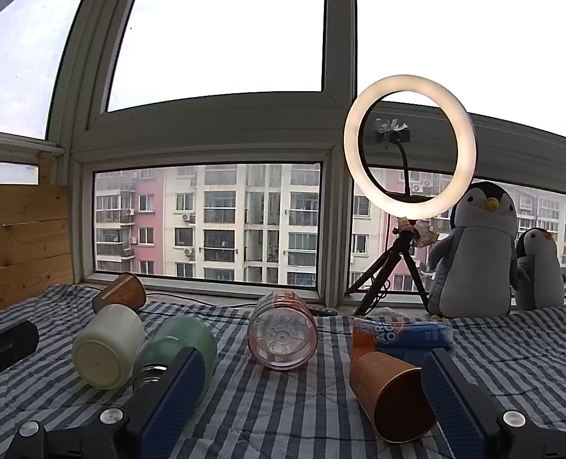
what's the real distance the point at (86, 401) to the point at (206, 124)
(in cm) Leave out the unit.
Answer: 59.2
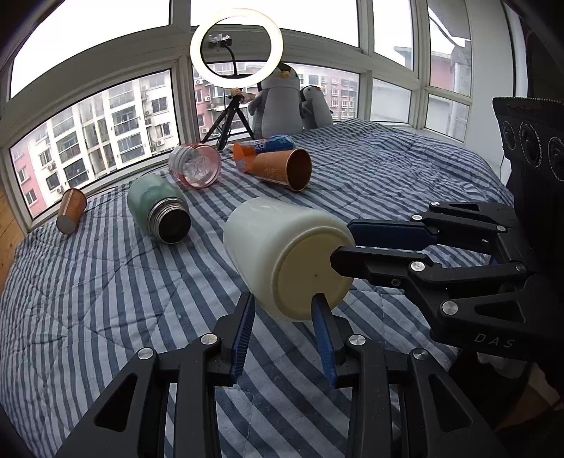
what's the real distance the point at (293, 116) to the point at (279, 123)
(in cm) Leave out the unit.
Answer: 6.1
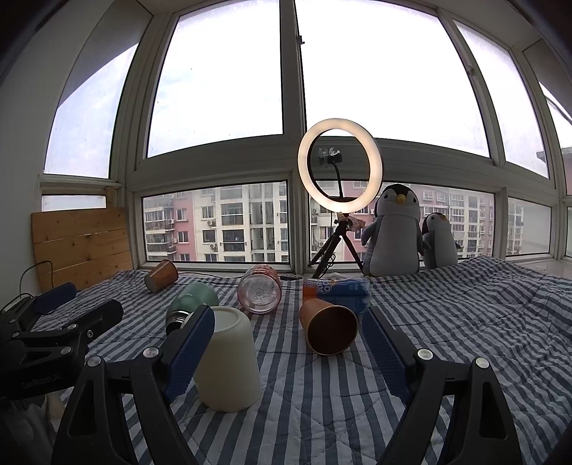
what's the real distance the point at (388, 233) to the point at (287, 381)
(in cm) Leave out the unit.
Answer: 51.6
